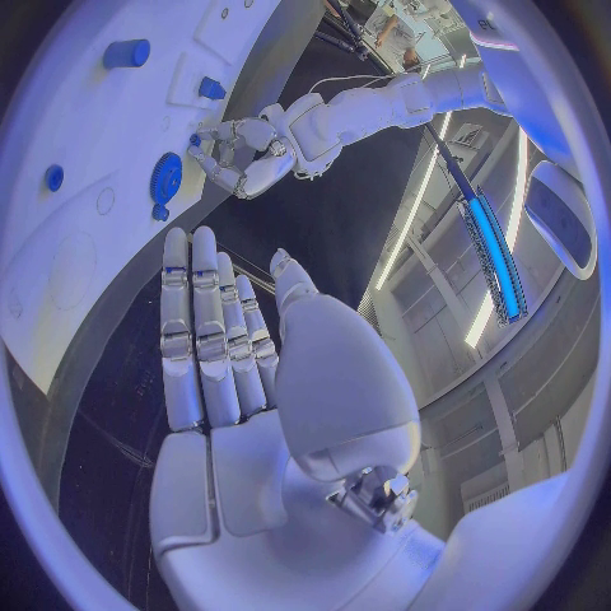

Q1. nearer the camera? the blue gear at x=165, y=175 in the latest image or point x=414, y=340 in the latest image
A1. blue gear at x=165, y=175 in the latest image

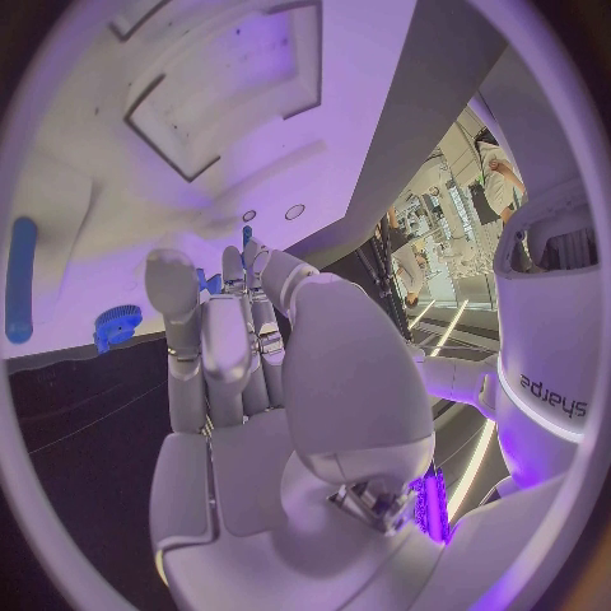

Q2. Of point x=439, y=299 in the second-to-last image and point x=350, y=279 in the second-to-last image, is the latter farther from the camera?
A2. no

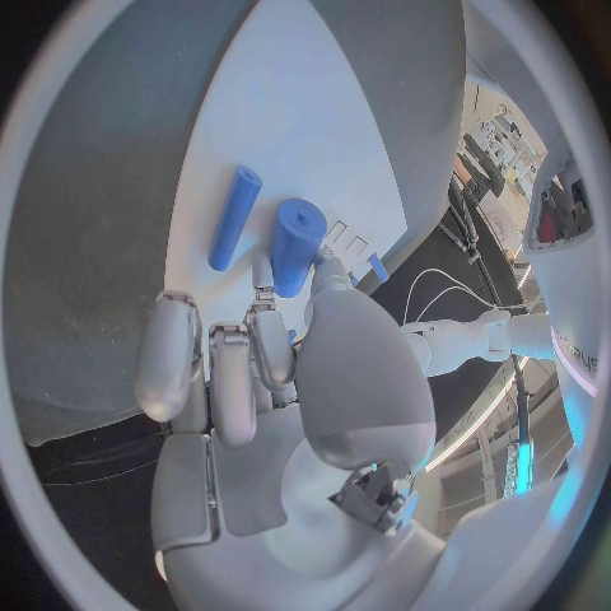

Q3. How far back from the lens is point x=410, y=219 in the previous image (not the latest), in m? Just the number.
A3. 3.03

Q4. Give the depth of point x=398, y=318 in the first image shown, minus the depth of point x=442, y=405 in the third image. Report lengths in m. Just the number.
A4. 1.69

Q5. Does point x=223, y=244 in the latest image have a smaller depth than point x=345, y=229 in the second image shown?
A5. yes

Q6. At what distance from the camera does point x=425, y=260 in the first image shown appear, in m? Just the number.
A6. 2.03

